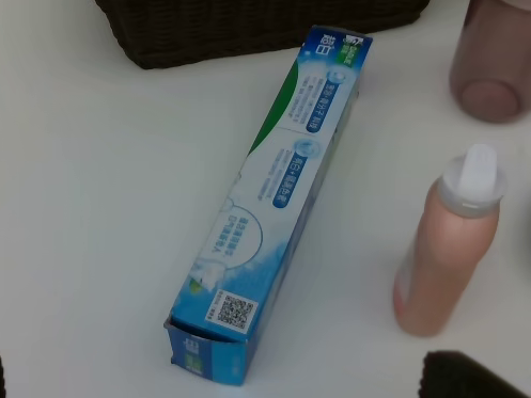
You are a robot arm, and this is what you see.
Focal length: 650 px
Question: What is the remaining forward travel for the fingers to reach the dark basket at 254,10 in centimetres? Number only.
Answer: 38.3

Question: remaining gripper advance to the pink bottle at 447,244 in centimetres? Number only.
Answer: 16.5

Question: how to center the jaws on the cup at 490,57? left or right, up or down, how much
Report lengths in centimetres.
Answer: right 18.4 and up 0.7

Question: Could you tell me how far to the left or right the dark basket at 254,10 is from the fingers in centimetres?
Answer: right 4.1

